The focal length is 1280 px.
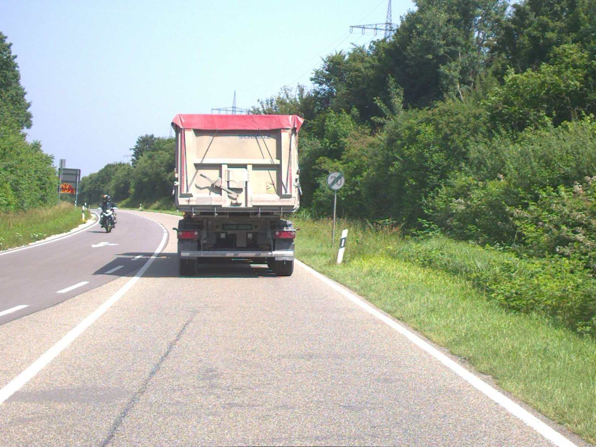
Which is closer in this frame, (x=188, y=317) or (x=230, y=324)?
(x=230, y=324)

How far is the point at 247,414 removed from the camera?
9.49 m

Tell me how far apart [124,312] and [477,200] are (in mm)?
21466

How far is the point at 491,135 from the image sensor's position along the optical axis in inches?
1802

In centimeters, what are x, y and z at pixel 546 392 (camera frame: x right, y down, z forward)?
(204, 138, 1047)

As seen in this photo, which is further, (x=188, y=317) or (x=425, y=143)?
(x=425, y=143)

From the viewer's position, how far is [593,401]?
9.62 meters

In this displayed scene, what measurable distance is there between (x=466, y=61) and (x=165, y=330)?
2469 inches

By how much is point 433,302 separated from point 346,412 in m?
9.76

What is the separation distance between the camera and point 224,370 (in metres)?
11.9

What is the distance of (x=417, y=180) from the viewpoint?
154 feet

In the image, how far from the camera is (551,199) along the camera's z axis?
29.8m

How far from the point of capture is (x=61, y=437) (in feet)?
27.9

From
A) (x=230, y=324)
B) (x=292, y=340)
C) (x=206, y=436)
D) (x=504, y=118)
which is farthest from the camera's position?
(x=504, y=118)

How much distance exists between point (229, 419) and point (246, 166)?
1650 centimetres

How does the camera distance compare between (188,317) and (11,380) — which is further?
(188,317)

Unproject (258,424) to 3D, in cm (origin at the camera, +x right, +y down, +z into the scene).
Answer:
(-28, 142, 908)

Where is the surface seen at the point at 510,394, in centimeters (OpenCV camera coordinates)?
(179, 143, 1077)

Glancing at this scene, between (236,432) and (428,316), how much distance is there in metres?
8.70

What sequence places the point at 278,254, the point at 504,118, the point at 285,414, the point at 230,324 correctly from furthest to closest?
the point at 504,118, the point at 278,254, the point at 230,324, the point at 285,414

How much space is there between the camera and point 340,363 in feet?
41.5

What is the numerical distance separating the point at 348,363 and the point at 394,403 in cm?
254

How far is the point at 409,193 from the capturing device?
48.9m
